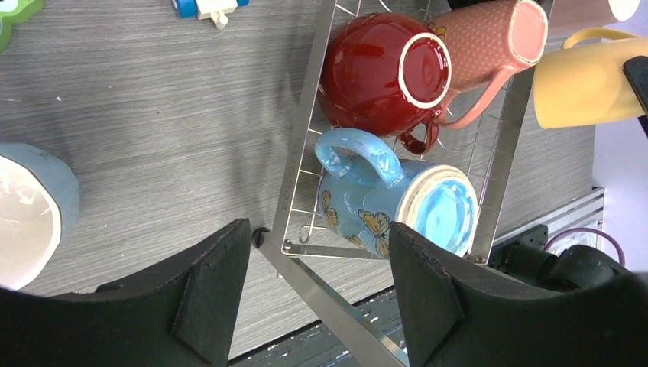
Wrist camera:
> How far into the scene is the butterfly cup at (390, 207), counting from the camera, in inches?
9.0 inches.
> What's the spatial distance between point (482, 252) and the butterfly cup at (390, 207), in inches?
10.2 inches.
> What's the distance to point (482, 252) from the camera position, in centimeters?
42.3 centimeters.
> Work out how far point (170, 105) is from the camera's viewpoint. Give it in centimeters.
29.1 centimeters.
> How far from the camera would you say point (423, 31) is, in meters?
0.248 meters.
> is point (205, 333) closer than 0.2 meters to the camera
Yes.
